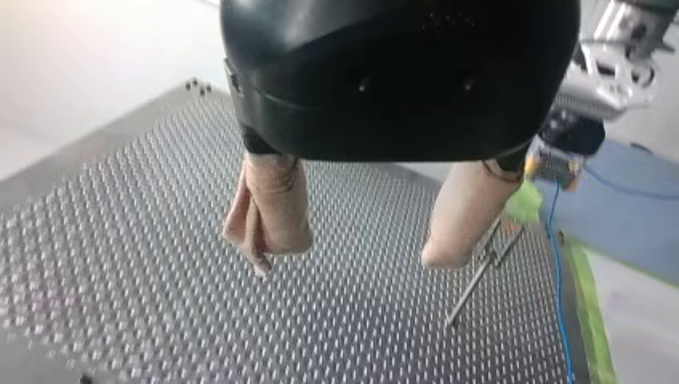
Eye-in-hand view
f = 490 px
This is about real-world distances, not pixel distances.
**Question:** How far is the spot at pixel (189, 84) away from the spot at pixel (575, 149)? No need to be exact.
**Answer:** About 746 millimeters.

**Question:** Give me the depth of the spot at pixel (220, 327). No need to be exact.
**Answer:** 527 millimeters, roughly.

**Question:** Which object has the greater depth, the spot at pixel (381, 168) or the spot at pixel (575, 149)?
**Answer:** I'd go with the spot at pixel (381, 168).

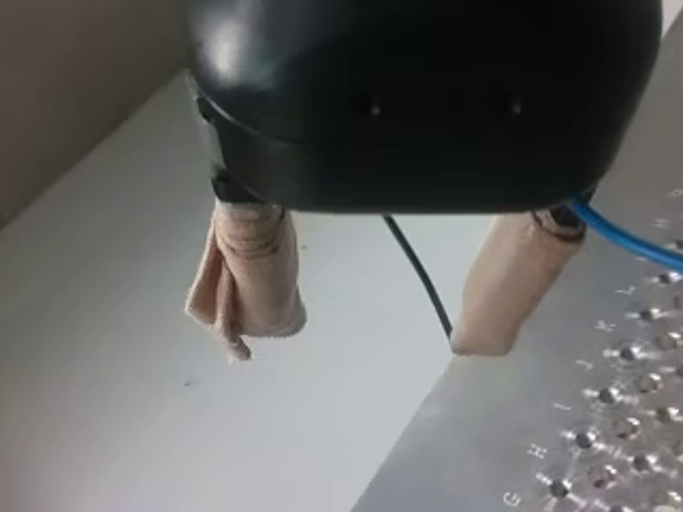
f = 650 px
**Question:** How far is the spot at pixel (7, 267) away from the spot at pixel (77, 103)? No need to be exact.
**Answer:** About 663 millimeters.

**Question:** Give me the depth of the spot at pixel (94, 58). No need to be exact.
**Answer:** 2305 millimeters, roughly.

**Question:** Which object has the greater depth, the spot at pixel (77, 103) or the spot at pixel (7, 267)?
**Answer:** I'd go with the spot at pixel (77, 103).

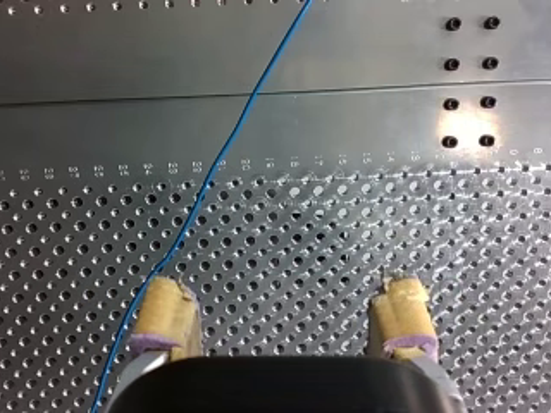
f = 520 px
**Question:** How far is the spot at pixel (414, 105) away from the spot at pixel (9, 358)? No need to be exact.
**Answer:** About 406 millimeters.

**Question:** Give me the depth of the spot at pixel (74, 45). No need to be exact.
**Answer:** 407 millimeters, roughly.

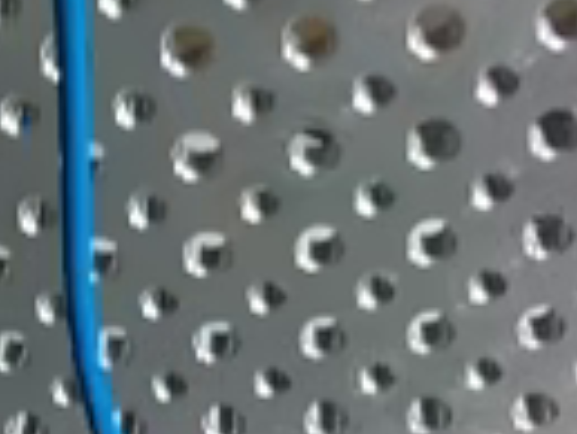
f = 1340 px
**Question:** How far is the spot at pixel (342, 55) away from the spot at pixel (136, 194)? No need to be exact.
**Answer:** About 44 millimeters.

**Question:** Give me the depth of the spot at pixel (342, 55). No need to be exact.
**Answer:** 226 millimeters, roughly.

